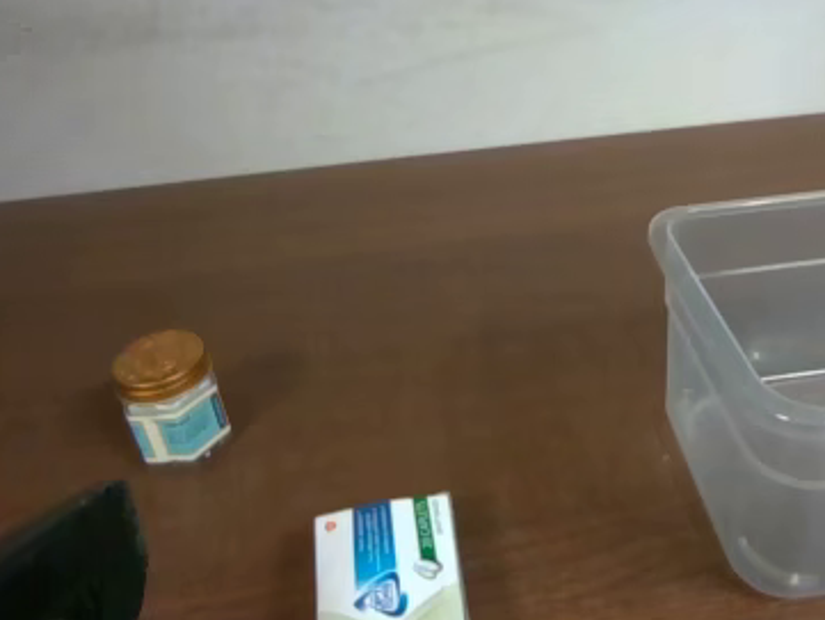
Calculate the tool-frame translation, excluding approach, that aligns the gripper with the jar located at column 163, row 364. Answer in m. left by 0.151m, down by 0.113m
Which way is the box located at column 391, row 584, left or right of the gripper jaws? left
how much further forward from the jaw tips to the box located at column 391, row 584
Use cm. 10.4cm
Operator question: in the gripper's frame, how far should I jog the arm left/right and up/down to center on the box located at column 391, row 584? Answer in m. left by 0.039m, down by 0.137m
